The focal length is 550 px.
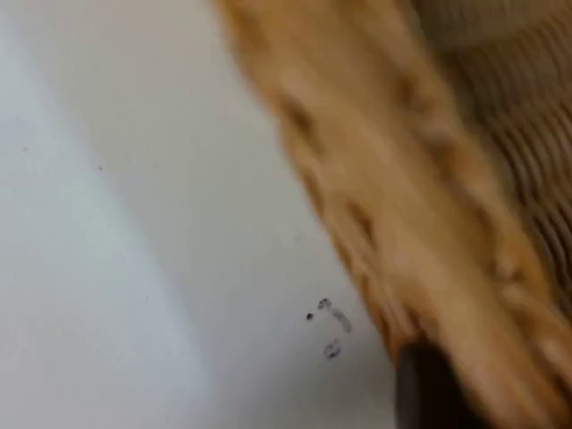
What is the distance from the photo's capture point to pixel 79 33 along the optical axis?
0.122 m

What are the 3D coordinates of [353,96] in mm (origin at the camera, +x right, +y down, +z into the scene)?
(12, -23, 101)

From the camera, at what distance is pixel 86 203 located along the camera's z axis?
0.118 metres

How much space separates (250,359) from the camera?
128 millimetres

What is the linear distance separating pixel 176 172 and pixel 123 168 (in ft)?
0.038

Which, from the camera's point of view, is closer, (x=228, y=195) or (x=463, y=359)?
(x=463, y=359)

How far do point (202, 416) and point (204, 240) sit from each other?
0.127ft

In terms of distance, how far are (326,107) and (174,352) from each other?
6.2cm

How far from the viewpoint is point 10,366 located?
0.106m

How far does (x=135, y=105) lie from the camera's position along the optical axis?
12.5 centimetres

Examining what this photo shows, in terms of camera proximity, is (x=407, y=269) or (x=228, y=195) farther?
(x=228, y=195)

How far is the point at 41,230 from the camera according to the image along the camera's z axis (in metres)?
0.113

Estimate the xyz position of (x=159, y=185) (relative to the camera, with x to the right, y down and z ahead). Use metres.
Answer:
(-0.030, -0.009, 0.125)

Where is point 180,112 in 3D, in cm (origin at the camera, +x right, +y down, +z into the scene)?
(-2.6, -2.6, 12.9)

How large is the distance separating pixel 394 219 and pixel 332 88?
0.027 m

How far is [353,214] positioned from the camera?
107 millimetres

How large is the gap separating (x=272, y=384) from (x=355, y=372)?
2.4cm

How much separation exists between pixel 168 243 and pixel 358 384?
0.198ft

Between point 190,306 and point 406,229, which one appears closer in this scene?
point 406,229

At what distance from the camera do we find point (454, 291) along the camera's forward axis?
9.6 cm

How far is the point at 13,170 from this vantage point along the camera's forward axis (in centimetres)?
11.2
